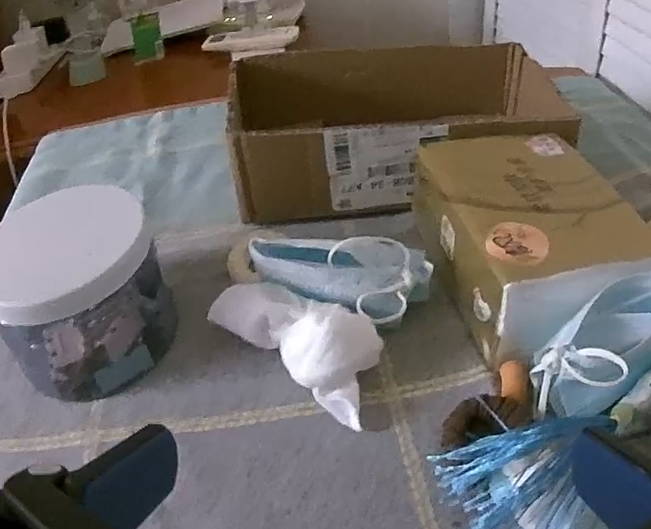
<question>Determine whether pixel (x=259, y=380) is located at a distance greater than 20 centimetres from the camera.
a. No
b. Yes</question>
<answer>b</answer>
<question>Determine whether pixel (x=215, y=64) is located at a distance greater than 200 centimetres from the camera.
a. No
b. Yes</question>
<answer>a</answer>
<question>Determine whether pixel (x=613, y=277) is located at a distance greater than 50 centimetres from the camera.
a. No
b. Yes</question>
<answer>a</answer>
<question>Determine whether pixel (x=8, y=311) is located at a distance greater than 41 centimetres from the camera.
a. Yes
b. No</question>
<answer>b</answer>
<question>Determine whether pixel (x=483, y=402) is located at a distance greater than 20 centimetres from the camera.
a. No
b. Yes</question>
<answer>b</answer>
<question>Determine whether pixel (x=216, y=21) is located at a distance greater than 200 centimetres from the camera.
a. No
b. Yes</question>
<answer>a</answer>
